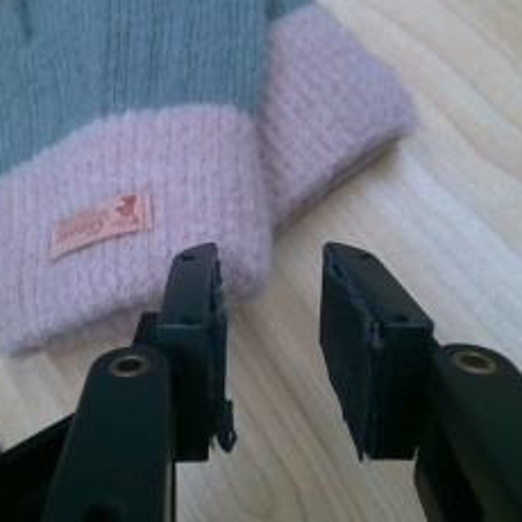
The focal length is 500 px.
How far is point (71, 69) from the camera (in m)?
0.154
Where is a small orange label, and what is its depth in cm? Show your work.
Location: (103, 225)
Opposite edges: (95, 205), (105, 240)
Span in the image = √((105 − 95)² + (240 − 205)²) = 36 px
True span ≈ 1.0 cm
Depth = focal length × true span / span in the image = 500 × 1.0 / 36 = 13.9 cm
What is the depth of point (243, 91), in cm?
14.6
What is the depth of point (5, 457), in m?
0.061
